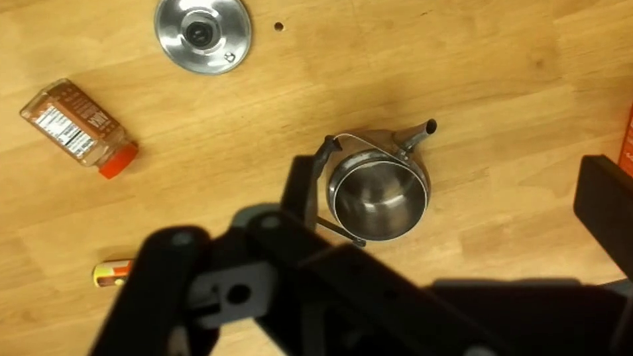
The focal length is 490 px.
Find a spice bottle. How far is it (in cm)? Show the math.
Position in the image: (77, 127)
Endpoints: (63, 151), (99, 106)
Apparent size = √((99 − 63)² + (151 − 106)²) = 58 px
Actual size ≈ 5.6 cm
Depth = focal length × actual size / apparent size = 490 × 5.6 / 58 = 47.3 cm
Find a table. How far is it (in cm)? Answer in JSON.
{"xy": [501, 51], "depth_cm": 52.7}
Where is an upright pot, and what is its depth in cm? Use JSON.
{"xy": [379, 199], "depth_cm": 54.5}
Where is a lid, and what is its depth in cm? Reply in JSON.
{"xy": [203, 28], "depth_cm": 47.1}
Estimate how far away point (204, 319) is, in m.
0.109
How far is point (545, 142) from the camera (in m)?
0.572
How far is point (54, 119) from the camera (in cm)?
48.1
